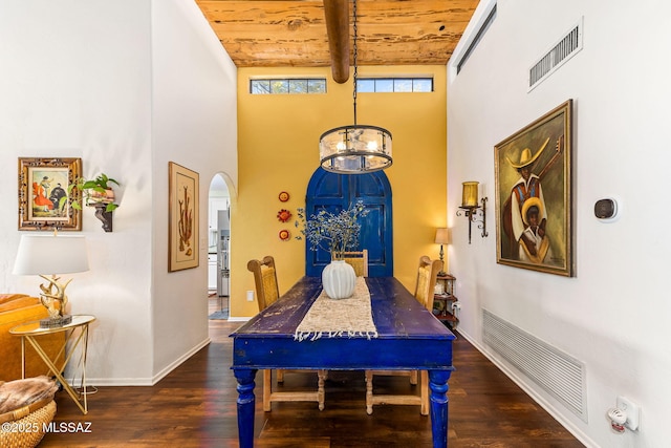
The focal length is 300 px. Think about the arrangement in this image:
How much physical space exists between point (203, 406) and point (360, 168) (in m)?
2.21

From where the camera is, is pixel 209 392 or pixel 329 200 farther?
pixel 329 200

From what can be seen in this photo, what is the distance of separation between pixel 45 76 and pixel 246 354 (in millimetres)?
2981

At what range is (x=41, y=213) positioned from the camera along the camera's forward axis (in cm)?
256

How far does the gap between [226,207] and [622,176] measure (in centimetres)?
688

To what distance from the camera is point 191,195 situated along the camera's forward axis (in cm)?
323

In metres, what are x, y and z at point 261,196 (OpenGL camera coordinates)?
(-1.10, 0.41, -4.52)

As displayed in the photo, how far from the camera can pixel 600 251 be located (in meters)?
1.70

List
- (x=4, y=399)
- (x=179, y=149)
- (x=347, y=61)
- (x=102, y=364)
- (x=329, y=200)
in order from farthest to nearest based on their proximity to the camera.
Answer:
(x=329, y=200) > (x=347, y=61) > (x=179, y=149) > (x=102, y=364) > (x=4, y=399)

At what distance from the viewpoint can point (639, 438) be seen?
1489mm

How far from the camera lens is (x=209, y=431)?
1.99 m

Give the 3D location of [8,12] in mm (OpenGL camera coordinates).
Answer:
(-2748, 1782, -2559)

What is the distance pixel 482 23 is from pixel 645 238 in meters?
2.95

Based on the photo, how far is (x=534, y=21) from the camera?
7.66 feet

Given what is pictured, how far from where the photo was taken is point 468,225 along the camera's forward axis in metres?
3.60

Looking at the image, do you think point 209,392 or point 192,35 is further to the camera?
point 192,35

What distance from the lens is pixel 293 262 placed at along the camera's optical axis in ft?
14.8

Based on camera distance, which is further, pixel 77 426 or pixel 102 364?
pixel 102 364

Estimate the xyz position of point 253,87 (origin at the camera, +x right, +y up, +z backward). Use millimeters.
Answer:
(-1251, 2072, -4621)

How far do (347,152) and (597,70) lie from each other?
58.7 inches

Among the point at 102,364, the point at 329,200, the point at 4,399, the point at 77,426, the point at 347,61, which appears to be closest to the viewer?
the point at 4,399

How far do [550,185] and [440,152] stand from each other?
8.36 feet

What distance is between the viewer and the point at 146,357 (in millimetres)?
2592
